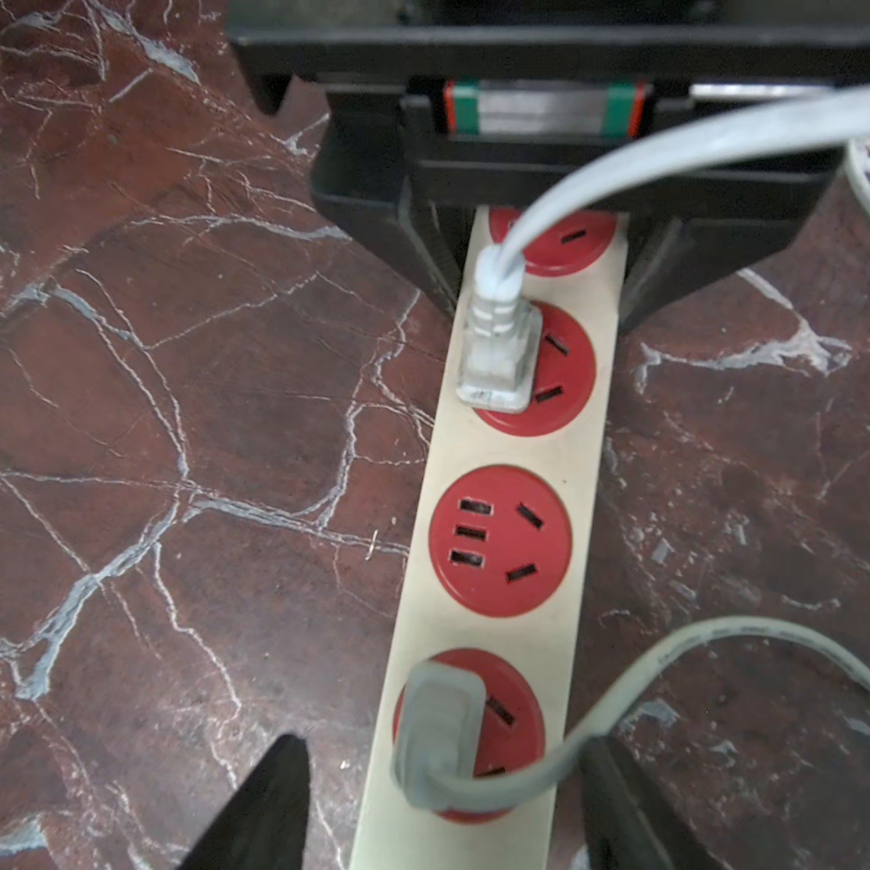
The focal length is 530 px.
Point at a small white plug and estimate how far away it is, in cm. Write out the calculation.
Pixel: (442, 717)
Edge pixels: (398, 729), (478, 744)
Apparent size = sqrt((478 - 398)^2 + (744 - 729)^2) = 81 px
Physical size: about 1.8 cm
Distance = focal length * physical size / apparent size = 530 * 1.8 / 81 = 11.8 cm
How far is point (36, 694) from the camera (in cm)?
17.3
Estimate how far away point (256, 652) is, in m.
0.17
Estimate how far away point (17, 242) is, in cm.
21.1
